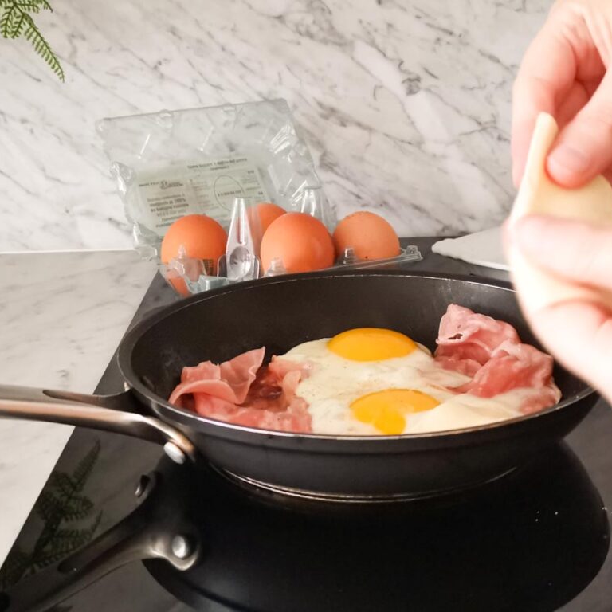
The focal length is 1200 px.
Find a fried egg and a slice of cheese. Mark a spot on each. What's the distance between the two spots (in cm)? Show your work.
Fried egg: at (389, 388), depth ≈ 60.3 cm
Slice of cheese: at (564, 207), depth ≈ 50.0 cm
Offset across the image ≈ 10.5 cm
Depth offset = 60.3 - 50.0 = 10.3 cm
Distance = √(offset across the image² + depth offset²) = √(10.5² + 10.3²) = 14.7 cm
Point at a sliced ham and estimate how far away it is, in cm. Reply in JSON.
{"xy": [246, 393], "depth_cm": 62.1}
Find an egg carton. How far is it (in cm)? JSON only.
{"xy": [221, 279], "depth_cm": 74.2}
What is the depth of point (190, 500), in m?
0.563
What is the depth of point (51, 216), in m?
0.900
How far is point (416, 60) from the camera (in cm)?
81.2
